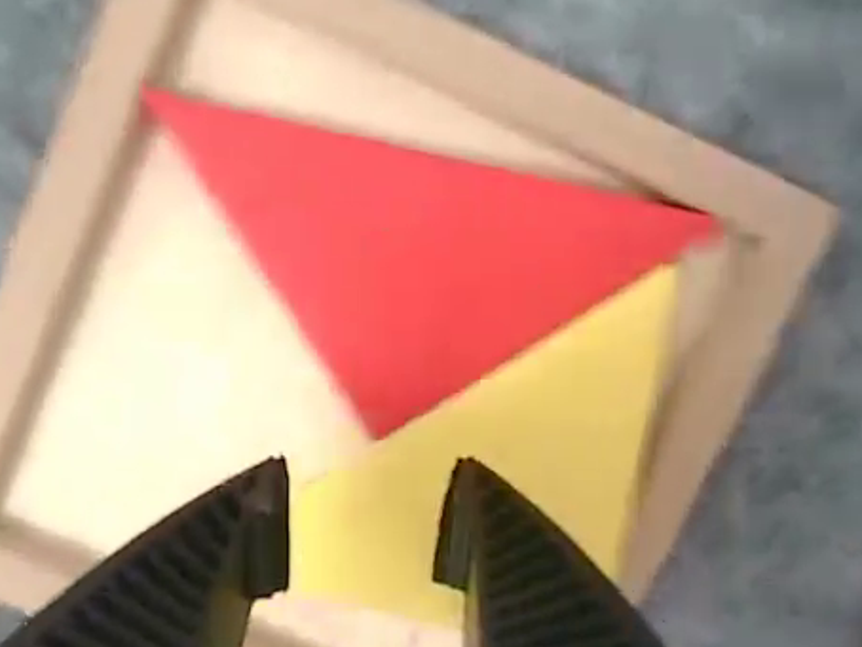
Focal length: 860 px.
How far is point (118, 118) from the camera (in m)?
0.140
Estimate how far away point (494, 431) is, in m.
0.150
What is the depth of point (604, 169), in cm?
14.7
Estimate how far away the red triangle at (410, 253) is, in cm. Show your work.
Physical size ≈ 4.9 cm
Endpoints: (370, 436), (433, 154)
Apparent size = √((433 − 370)² + (436 − 154)²) = 289 px
Depth = focal length × physical size / apparent size = 860 × 4.9 / 289 = 14.6 cm
